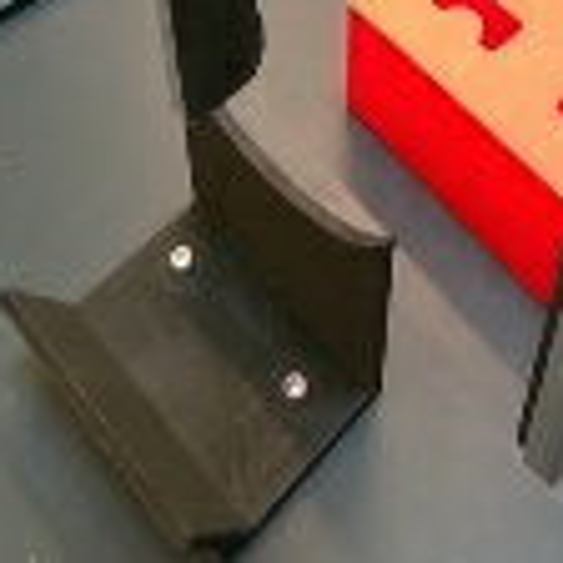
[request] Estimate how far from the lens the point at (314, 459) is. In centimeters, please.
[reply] Roughly 31.8 centimeters
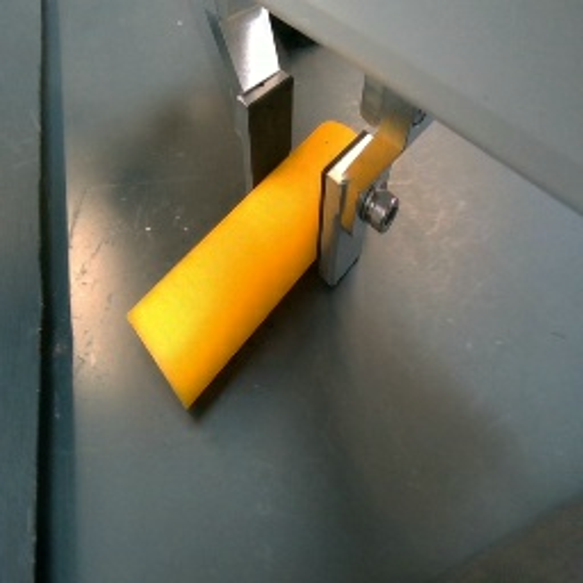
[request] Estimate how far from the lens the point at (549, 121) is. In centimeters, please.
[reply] Roughly 4.9 centimeters
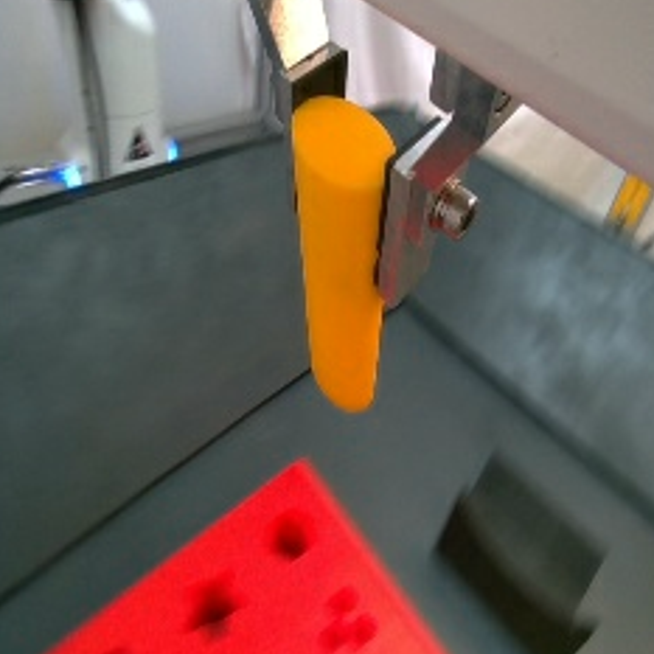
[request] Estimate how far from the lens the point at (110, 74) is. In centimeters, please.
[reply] Roughly 51.9 centimeters
